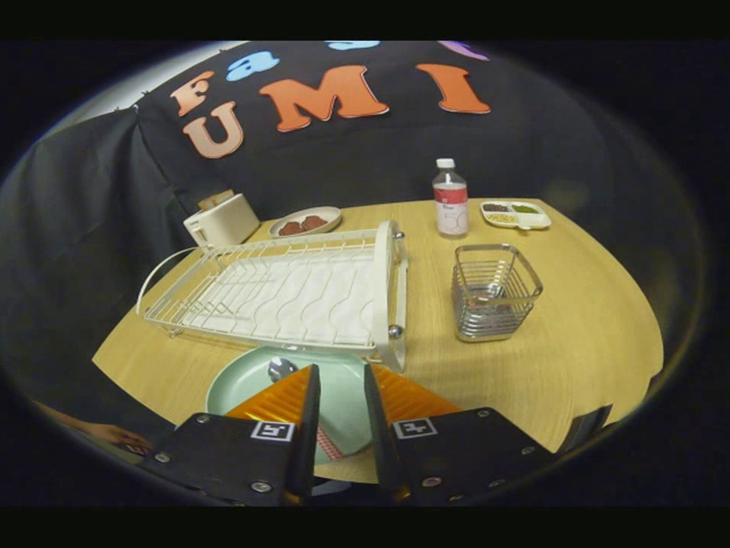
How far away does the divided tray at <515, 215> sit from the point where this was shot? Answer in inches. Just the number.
18.3

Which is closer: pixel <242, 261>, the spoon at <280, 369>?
spoon at <280, 369>

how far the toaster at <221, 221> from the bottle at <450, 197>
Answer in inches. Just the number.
21.5

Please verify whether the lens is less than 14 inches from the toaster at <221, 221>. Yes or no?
No

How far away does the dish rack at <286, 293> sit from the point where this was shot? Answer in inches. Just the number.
16.5

